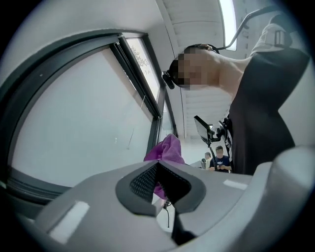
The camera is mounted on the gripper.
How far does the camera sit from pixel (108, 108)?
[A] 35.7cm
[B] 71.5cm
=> A
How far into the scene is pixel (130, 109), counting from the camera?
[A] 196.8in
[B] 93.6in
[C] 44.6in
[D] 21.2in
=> D
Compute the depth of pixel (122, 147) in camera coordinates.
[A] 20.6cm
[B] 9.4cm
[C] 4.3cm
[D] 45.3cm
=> D
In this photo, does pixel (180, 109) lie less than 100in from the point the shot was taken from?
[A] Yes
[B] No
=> A
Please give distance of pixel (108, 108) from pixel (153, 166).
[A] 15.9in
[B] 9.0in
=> A
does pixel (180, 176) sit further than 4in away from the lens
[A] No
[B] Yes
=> A
